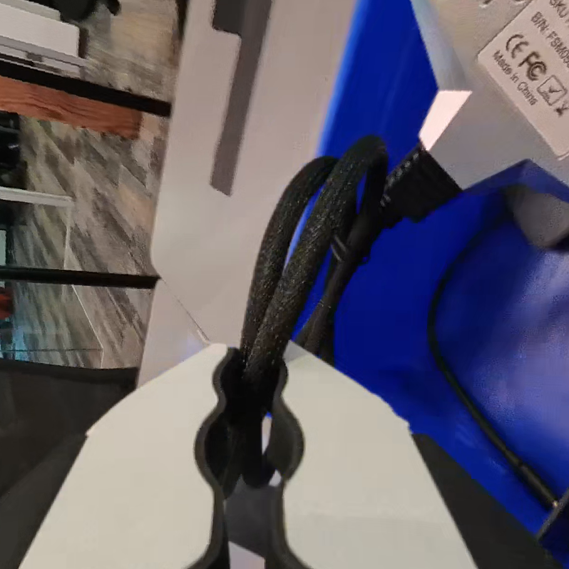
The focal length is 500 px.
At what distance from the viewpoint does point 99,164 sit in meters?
3.448

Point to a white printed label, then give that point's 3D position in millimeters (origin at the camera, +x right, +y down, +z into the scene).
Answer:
[565, 60], at (75, -57, 160)

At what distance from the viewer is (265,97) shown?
18.44 inches

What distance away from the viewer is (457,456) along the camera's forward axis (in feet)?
0.823

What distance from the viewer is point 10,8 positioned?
11.240ft

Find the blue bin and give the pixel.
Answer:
(397, 153)

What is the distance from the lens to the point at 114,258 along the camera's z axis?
10.290 feet

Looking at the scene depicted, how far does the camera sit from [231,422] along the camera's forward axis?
0.120 m

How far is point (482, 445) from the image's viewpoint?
0.260 m
